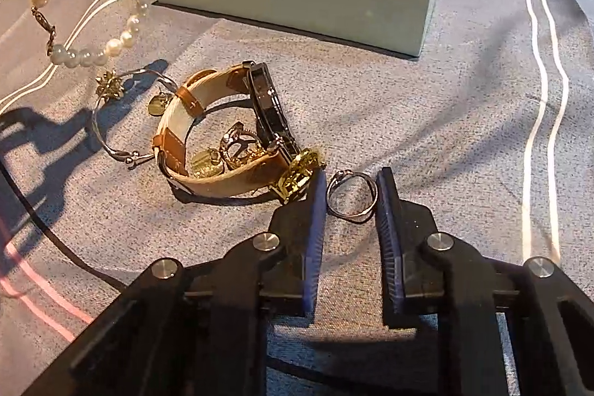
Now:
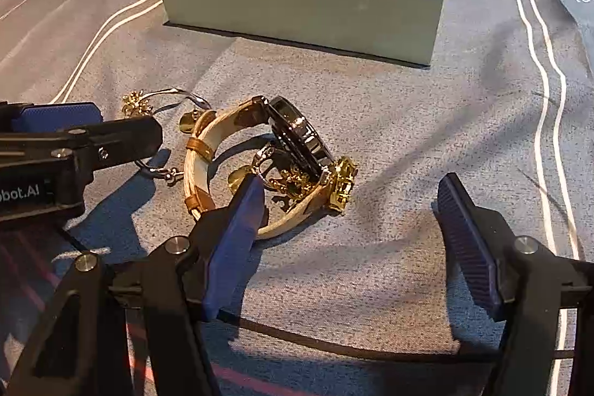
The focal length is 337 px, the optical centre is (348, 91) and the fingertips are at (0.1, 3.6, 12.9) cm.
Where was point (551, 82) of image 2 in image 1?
[551, 84]
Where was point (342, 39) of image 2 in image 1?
[327, 24]
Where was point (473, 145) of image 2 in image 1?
[450, 152]
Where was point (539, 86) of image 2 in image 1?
[536, 88]
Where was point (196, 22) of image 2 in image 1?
[183, 2]
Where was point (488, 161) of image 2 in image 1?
[466, 172]
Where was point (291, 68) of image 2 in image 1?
[268, 52]
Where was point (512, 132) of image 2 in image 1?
[498, 139]
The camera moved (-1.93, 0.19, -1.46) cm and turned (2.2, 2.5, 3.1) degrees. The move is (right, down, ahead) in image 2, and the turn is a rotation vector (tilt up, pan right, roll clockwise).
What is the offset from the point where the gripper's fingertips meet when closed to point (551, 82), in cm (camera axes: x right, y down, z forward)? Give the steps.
Same point in image 1: (551, 84)
Lens distortion: too large to triangulate
Depth by eye ≈ 16.4 cm
Right of the camera ≈ 11.4 cm
Down from the camera ≈ -0.5 cm
Offset = (right, down, depth) - fingertips = (11.4, -0.5, 16.4) - (0.1, 3.6, 12.9) = (11.3, -4.1, 3.5) cm
Between the fingers? no
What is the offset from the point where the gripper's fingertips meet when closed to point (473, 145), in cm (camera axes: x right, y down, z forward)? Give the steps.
Same point in image 1: (450, 152)
Lens distortion: small
Corrected for the turn = (450, 152) rotated by (-2.2, -2.5, -3.1) degrees = (438, 159)
Disparity in x = 438 - 473 = -35 px
Pixels from centre = 438 - 348 = 90 px
Depth = (focal length * move right - pixels from centre * move ahead) / disparity = (337 * (-1.93) - 90 * (-1.46)) / (-35) = (-650.41 - (-131.4)) / (-35) = -519.01 / (-35) = 14.8 cm
Right of the camera ≈ 5.8 cm
Down from the camera ≈ 2.5 cm
Offset = (right, down, depth) - fingertips = (5.8, 2.5, 14.8) - (0.1, 3.6, 12.9) = (5.7, -1.1, 1.9) cm
Between the fingers? no
